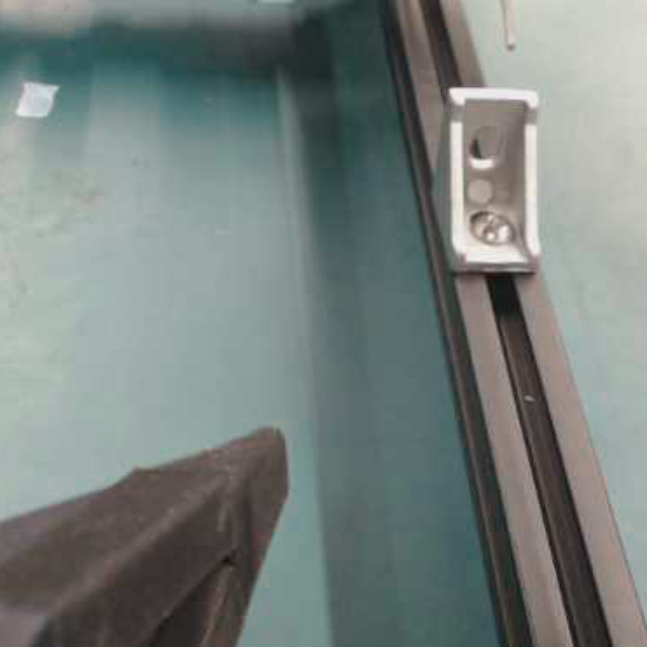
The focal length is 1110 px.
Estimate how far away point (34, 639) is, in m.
0.089
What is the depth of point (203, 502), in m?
0.123
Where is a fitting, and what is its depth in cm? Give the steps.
Pixel: (490, 175)
Edges: (489, 87), (491, 269)
Apparent size = sqrt((491 - 489)^2 + (269 - 87)^2) = 182 px
Actual size ≈ 3.8 cm
Depth = focal length * actual size / apparent size = 1110 * 3.8 / 182 = 23.2 cm
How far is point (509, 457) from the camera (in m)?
0.201
